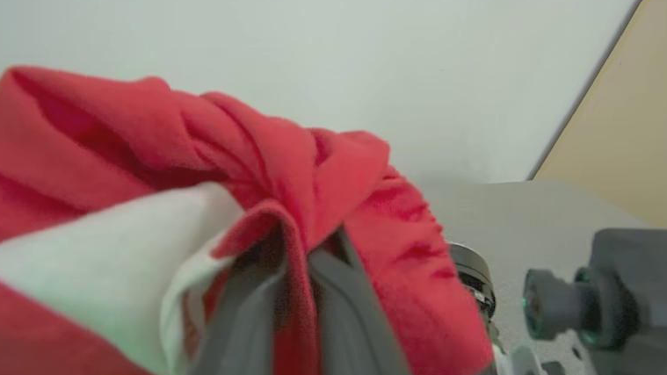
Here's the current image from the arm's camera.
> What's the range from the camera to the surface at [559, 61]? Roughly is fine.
1.44 metres.
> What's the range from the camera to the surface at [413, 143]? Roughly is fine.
1.18 metres.
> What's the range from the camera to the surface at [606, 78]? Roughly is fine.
1.57 metres.
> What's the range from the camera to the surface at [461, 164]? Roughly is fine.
1.41 metres.
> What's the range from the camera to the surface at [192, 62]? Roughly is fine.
0.67 metres.
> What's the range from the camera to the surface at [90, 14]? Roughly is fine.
0.54 metres.
